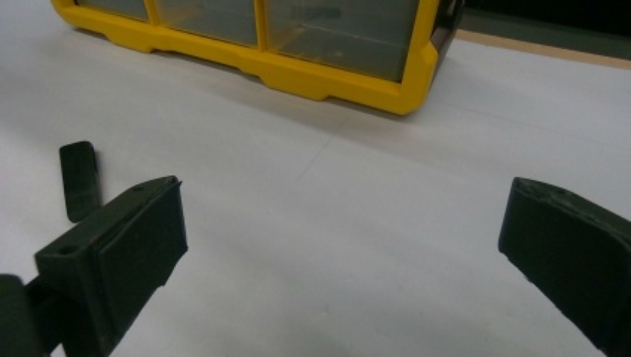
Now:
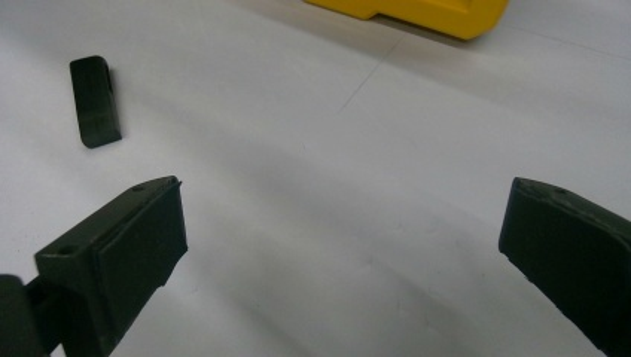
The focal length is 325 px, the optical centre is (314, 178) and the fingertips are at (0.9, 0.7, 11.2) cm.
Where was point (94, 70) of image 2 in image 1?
[82, 153]
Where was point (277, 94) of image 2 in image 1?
[244, 167]
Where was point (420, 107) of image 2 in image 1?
[367, 172]
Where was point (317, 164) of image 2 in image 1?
[280, 226]
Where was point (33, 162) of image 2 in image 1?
[19, 239]
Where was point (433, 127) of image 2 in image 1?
[379, 188]
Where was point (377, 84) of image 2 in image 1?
[330, 154]
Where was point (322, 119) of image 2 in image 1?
[283, 187]
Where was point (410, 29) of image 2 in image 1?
[357, 107]
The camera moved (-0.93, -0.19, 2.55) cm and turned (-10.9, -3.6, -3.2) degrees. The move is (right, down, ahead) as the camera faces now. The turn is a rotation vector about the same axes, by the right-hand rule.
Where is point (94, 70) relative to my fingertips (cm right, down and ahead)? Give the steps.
Match in image 1: (82, 153)
Lens distortion: small
Without the rotation = (82, 153) rotated by (10.9, 3.6, 3.2) degrees = (107, 79)
Disparity in x = 107 − 94 = 13 px
Pixels from centre = 107 − 314 = -207 px
Depth = (focal length × move right − pixels from centre × move ahead) ÷ disparity = (325 × (-0.93) − (-207) × 2.55) ÷ 13 = (-302.25 − (-527.85)) ÷ 13 = 225.6 ÷ 13 = 17.4 cm
Right of the camera ≈ -11.9 cm
Down from the camera ≈ -5.9 cm
From the fingertips = (right, down, depth) − fingertips = (-11.9, -5.9, 17.4) − (0.9, 0.7, 11.2) = (-12.8, -6.6, 6.2) cm
Between the fingers? no
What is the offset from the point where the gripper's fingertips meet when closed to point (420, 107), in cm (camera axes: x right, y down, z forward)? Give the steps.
Match in image 1: (367, 172)
Lens distortion: small
Without the rotation = (367, 172) rotated by (10.9, 3.6, 3.2) degrees = (392, 112)
Disparity in x = 392 − 420 = -28 px
Pixels from centre = 392 − 314 = 78 px
Depth = (focal length × move right − pixels from centre × move ahead) ÷ disparity = (325 × (-0.93) − 78 × 2.55) ÷ (-28) = (-302.25 − 198.9) ÷ (-28) = -501.15 ÷ (-28) = 17.9 cm
Right of the camera = (x − centre x) × depth ÷ focal length = (420 − 314) × 17.9 ÷ 325 = 5.8 cm
Down from the camera = (y − centre y) × depth ÷ focal length = (107 − 178) × 17.9 ÷ 325 = -3.9 cm
From the fingertips = (right, down, depth) − fingertips = (5.8, -3.9, 17.9) − (0.9, 0.7, 11.2) = (4.9, -4.6, 6.7) cm
Between the fingers? no
